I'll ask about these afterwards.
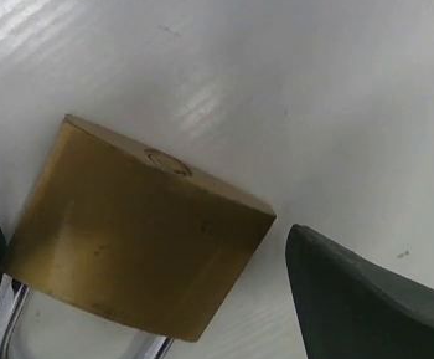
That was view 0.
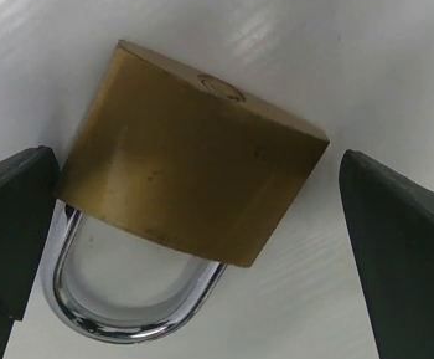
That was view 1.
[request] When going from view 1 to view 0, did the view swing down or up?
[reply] Up.
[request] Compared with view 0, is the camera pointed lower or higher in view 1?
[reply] Lower.
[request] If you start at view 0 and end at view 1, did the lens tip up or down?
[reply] Down.
